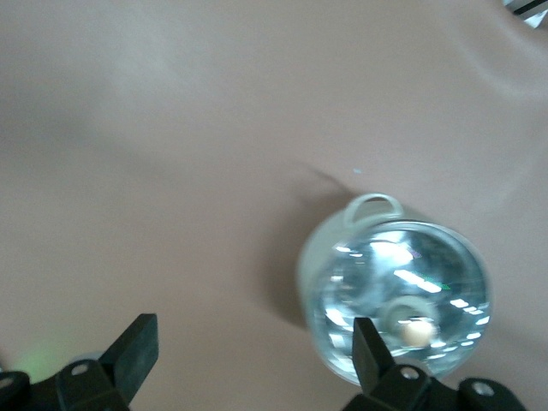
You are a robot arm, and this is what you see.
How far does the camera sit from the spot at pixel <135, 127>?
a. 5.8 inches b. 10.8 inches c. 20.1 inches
c
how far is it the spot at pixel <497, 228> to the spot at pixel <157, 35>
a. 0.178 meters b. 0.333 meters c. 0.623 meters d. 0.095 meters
c
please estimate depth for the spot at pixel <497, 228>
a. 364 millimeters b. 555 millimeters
b
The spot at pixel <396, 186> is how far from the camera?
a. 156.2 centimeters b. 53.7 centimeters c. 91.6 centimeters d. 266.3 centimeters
b
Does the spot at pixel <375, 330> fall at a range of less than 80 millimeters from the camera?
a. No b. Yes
a
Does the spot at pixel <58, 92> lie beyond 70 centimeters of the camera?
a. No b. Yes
a
